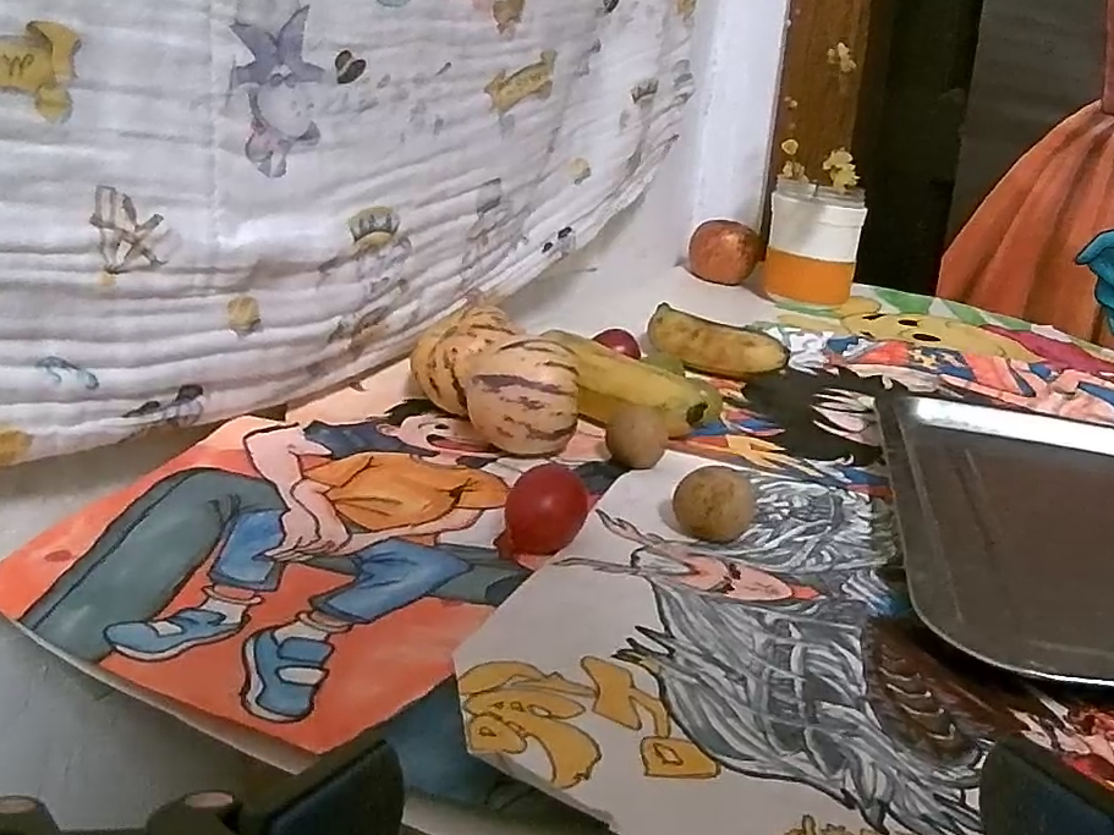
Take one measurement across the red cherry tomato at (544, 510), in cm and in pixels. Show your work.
True span ~ 2.7 cm
Endpoints: (506, 504), (585, 518)
Apparent span = sqrt((585 - 506)**2 + (518 - 504)**2) = 80 px
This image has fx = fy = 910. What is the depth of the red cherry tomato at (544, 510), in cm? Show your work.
Distance = focal length * true span / apparent span = 910 * 2.7 / 80 = 30.7 cm
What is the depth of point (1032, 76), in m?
0.89
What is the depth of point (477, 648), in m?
0.23
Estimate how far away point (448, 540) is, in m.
0.30
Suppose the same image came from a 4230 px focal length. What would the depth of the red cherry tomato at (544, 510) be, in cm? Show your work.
Distance = focal length * true span / apparent span = 4230 * 2.7 / 80 = 142.8 cm
